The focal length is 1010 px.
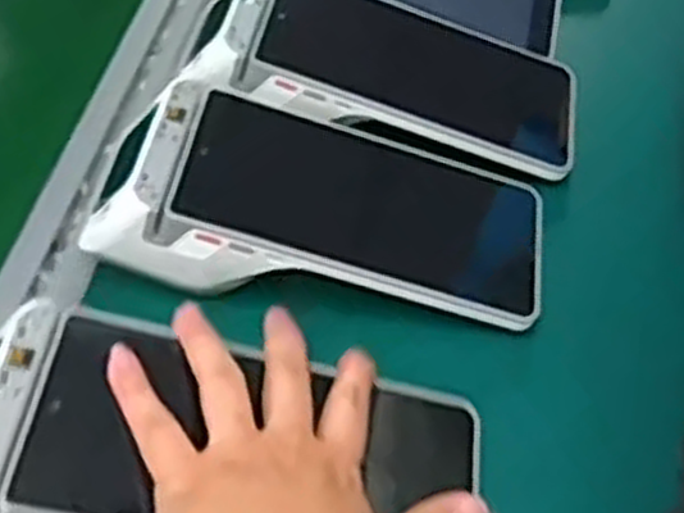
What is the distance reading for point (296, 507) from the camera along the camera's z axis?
0.32 metres

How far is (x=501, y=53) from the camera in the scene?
1.783 ft

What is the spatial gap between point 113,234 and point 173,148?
1.76 inches

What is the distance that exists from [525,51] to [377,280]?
0.18 meters

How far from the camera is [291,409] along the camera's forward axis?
37.3 cm

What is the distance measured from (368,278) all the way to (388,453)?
0.401 ft

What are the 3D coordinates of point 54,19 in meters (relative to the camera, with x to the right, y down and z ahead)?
(-0.367, -0.303, 1.302)

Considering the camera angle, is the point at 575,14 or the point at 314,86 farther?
the point at 575,14

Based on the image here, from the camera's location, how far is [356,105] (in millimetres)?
490

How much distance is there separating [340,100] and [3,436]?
0.718 feet

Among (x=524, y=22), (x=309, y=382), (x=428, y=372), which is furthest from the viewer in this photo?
(x=524, y=22)

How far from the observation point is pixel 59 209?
1.694 ft

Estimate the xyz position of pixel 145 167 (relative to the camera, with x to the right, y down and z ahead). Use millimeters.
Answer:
(-83, -38, 432)

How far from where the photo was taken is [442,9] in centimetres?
54.7

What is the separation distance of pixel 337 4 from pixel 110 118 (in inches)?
5.51

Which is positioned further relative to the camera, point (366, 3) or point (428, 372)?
point (366, 3)

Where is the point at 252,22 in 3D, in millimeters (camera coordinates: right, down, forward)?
(-44, -114, 491)

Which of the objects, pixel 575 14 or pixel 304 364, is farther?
pixel 575 14

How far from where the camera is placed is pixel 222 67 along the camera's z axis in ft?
1.58

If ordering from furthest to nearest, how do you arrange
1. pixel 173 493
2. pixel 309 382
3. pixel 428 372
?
pixel 428 372 → pixel 309 382 → pixel 173 493

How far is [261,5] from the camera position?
499mm

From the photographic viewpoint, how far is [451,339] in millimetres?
441

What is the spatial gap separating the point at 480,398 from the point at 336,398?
0.07 m
